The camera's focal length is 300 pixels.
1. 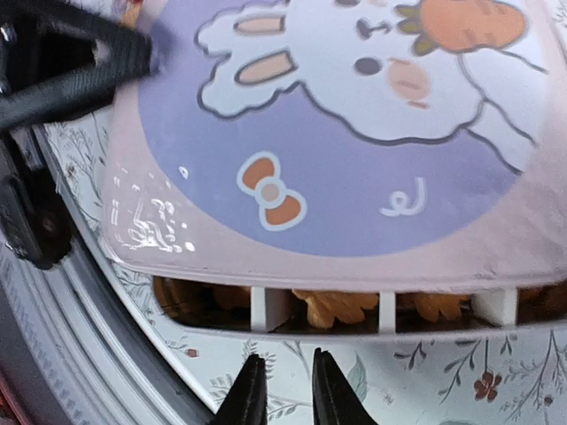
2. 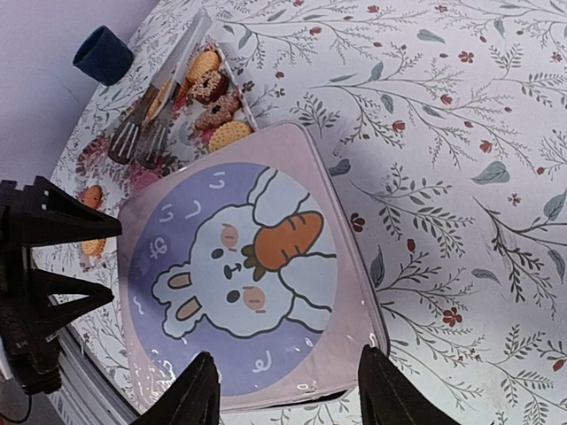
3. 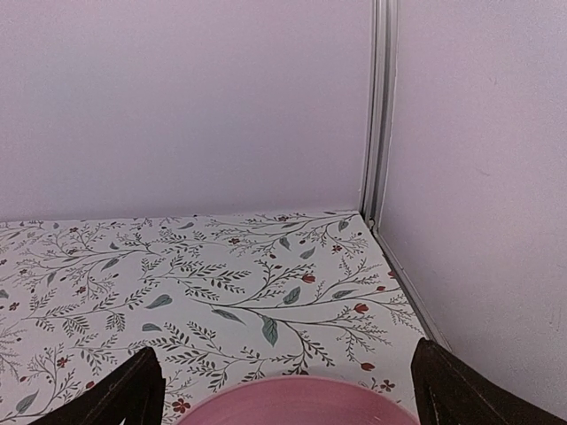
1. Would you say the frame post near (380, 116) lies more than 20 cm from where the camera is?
yep
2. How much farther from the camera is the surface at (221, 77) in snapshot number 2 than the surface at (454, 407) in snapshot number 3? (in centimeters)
25
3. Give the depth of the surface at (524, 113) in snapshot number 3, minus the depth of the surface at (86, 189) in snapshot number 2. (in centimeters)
-21
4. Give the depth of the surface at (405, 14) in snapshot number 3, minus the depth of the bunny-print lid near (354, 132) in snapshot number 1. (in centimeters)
26
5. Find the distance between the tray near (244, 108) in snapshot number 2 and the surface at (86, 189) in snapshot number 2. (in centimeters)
29
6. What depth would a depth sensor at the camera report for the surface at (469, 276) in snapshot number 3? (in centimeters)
27
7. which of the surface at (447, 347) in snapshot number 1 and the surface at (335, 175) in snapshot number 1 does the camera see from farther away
surface at (447, 347) in snapshot number 1
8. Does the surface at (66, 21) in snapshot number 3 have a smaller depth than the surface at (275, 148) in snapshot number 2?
nope
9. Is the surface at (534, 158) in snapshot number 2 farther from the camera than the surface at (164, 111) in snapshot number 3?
nope
